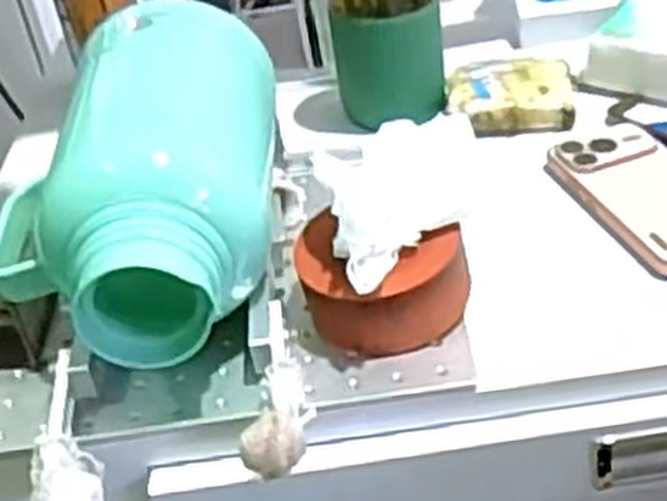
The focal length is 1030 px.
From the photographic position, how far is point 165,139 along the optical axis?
0.583 metres

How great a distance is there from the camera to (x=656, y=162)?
684mm

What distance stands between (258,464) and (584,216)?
0.275m

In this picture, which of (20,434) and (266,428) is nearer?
(266,428)

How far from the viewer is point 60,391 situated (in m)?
0.567

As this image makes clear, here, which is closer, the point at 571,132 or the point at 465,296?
the point at 465,296

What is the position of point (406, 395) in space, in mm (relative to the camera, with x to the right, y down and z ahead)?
(41, 80, 569)

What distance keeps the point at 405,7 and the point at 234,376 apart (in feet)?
1.035

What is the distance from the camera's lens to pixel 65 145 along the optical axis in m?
0.589

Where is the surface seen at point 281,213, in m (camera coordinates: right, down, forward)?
(-0.034, -0.025, 0.688)

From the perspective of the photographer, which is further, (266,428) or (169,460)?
(169,460)

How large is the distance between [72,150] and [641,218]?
0.345 metres

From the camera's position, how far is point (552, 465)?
2.086 ft

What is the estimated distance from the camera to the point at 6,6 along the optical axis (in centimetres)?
135.2

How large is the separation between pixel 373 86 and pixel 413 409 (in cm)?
30.4

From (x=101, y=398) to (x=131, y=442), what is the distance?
3.1 centimetres

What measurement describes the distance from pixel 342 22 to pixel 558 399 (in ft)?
1.119

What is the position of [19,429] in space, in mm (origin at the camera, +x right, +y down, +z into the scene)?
(-172, 99, 584)

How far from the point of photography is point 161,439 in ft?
1.908

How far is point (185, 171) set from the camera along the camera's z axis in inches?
22.57

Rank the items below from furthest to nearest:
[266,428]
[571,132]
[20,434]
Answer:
[571,132]
[20,434]
[266,428]

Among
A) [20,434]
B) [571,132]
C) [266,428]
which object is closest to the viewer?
[266,428]

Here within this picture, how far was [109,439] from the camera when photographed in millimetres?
571
